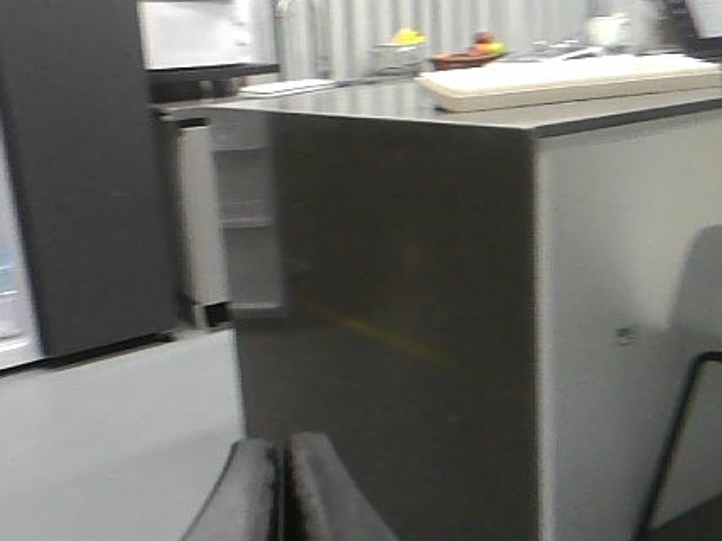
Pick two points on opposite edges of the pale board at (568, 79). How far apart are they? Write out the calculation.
Actual size ~ 43.1 cm
Edges: (426, 92), (720, 66)
Apparent size = sqrt((720 - 426)**2 + (92 - 66)**2) = 295 px
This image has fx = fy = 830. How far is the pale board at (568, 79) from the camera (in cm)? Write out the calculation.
Depth = focal length * actual size / apparent size = 830 * 43.1 / 295 = 121.3 cm
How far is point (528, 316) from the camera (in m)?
0.989
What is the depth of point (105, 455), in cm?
223.4
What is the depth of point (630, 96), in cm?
115.1
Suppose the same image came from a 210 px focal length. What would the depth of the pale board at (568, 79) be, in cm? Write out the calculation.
Depth = focal length * actual size / apparent size = 210 * 43.1 / 295 = 30.7 cm
